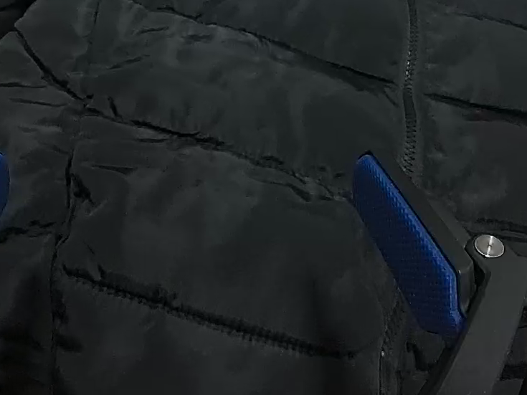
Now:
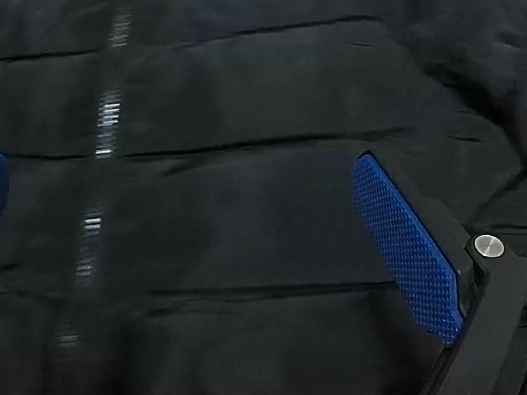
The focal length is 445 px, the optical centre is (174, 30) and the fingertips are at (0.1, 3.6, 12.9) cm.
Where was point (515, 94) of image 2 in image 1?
out of view
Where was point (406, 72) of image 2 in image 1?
out of view
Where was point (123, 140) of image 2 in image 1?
[419, 76]
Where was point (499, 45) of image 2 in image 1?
out of view
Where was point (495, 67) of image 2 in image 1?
out of view
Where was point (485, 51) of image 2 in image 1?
out of view
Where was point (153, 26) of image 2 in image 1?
out of view
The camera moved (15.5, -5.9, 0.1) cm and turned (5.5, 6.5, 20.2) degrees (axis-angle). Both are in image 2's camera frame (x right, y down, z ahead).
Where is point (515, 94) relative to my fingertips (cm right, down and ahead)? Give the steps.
In image 1: out of view, so can't triangulate
Depth ≈ 18.1 cm
Right of the camera ≈ 18.0 cm
Down from the camera ≈ 3.4 cm
From the fingertips = (right, down, depth) − fingertips = (18.0, 3.4, 18.1) − (0.1, 3.6, 12.9) = (17.9, -0.2, 5.2) cm
Between the fingers? no
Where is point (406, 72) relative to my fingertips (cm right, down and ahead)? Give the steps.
In image 1: out of view, so can't triangulate
Depth ≈ 21.8 cm
Right of the camera ≈ 12.7 cm
Down from the camera ≈ 2.3 cm
From the fingertips = (right, down, depth) − fingertips = (12.7, 2.3, 21.8) − (0.1, 3.6, 12.9) = (12.6, -1.3, 8.9) cm
Between the fingers? no
